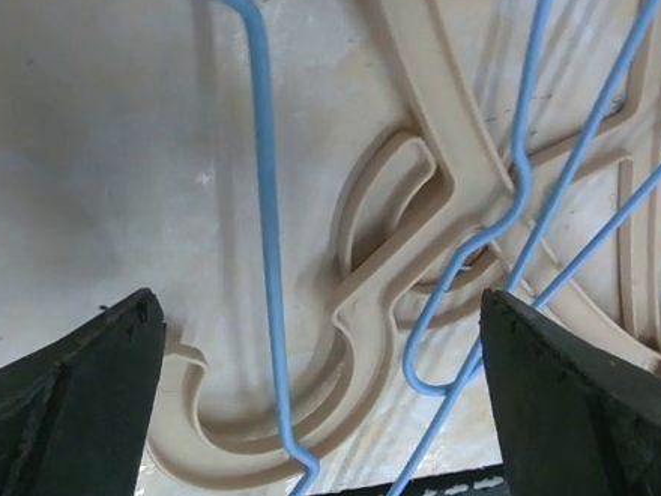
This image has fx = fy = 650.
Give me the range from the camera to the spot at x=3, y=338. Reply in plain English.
The distance between the lens and the spot at x=3, y=338 is 15.5 centimeters.

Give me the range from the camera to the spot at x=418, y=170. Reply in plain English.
The distance between the lens and the spot at x=418, y=170 is 18.5 centimeters.

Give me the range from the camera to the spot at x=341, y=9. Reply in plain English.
The distance between the lens and the spot at x=341, y=9 is 15.4 centimeters.

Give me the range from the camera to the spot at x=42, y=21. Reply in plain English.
The distance between the lens and the spot at x=42, y=21 is 12.5 centimeters.

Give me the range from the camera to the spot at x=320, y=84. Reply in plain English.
The distance between the lens and the spot at x=320, y=84 is 16.1 centimeters.

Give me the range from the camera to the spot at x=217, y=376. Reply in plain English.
The distance between the lens and the spot at x=217, y=376 is 19.2 centimeters.

